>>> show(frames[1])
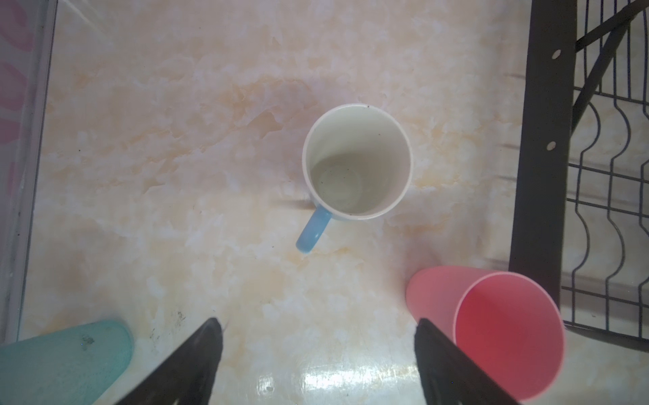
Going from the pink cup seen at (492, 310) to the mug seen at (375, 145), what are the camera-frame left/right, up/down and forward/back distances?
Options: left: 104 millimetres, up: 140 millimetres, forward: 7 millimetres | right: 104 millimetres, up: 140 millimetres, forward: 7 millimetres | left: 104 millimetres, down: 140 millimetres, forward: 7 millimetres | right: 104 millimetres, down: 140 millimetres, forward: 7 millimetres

left: 104 millimetres, up: 140 millimetres, forward: 7 millimetres

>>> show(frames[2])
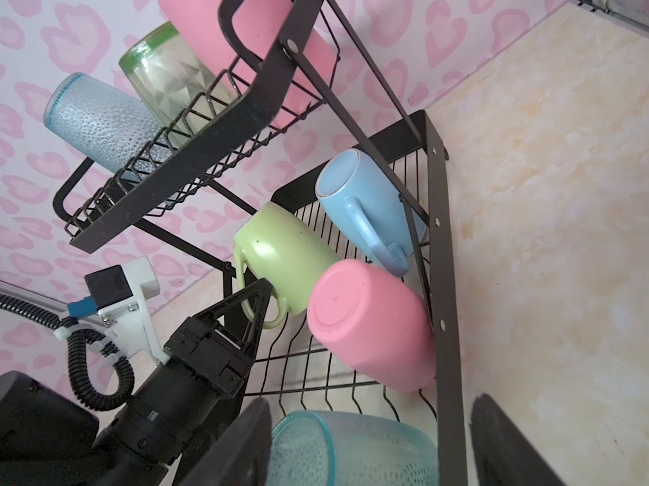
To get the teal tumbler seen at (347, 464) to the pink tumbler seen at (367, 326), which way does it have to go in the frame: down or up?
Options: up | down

up

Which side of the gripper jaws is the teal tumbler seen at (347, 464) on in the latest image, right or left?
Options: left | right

left

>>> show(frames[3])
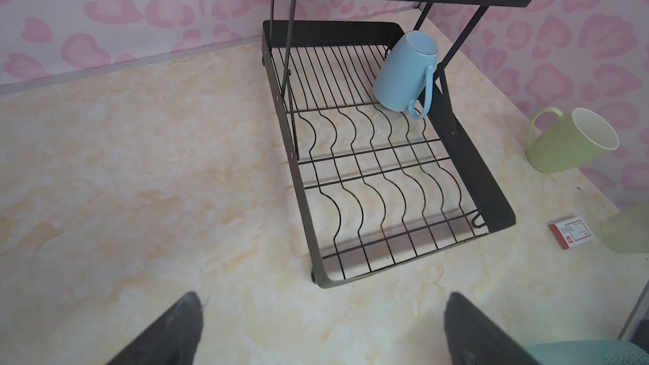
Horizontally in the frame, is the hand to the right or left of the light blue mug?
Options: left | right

left

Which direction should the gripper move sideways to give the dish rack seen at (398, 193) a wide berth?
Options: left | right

left

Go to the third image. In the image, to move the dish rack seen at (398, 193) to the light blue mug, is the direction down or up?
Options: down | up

up

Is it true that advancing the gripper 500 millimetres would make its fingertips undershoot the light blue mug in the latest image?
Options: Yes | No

No

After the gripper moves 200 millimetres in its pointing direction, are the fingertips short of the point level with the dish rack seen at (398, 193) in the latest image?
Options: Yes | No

Yes

